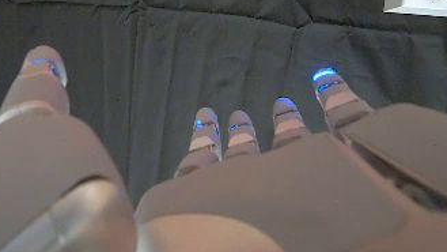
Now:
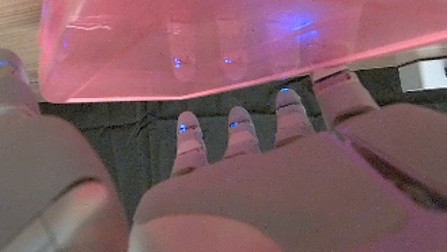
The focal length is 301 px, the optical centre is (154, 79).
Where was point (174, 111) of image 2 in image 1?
[166, 0]
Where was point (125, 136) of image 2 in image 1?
[115, 17]
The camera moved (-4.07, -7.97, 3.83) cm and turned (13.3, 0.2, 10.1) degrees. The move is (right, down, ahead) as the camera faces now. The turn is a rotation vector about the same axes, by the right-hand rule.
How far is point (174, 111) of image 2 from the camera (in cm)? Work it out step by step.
In image 1: (166, 0)
Lens distortion: small, but non-square pixels can throw off triangulation
Estimated depth ≈ 76.1 cm
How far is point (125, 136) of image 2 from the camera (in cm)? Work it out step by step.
In image 1: (115, 17)
Lens distortion: small, but non-square pixels can throw off triangulation
Estimated depth ≈ 79.2 cm
